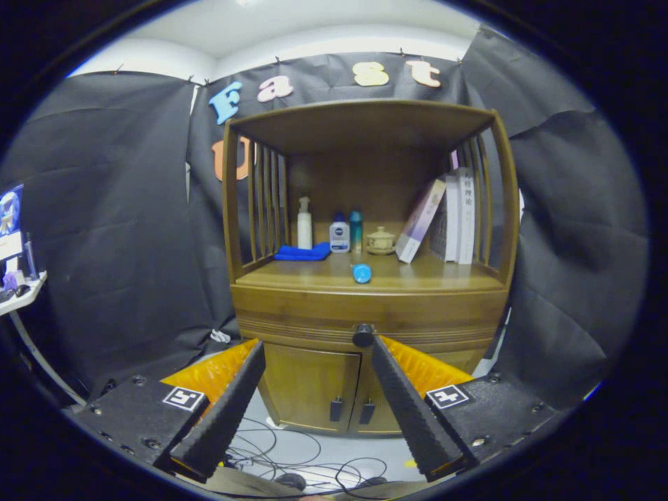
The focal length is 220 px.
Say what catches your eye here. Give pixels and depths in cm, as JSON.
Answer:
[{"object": "countertop", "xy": [417, 282], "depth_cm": 40.0}, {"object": "lidded cup", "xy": [380, 241], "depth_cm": 62.3}, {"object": "folded blue cloth", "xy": [303, 252], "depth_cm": 60.6}, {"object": "white pump bottle", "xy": [304, 224], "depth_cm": 69.0}]

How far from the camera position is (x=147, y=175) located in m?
0.792

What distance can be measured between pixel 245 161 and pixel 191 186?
37.6 centimetres

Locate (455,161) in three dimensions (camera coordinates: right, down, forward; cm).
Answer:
(38.3, -31.8, 56.8)

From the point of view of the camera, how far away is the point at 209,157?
102.9 centimetres

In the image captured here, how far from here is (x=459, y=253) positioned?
0.493 meters

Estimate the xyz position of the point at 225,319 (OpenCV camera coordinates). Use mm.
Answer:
(-670, 493, 1221)

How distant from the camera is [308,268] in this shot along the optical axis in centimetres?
52.8

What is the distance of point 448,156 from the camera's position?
0.581m

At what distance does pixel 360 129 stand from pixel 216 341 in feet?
4.806

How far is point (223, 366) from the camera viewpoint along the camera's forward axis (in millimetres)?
95

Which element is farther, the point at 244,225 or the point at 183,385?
the point at 244,225

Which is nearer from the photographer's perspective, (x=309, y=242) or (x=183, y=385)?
(x=183, y=385)

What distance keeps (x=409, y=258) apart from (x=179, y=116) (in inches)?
60.54

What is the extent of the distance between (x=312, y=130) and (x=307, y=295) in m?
0.444

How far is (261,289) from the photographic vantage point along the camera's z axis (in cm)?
40.7

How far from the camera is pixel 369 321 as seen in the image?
14.81 inches
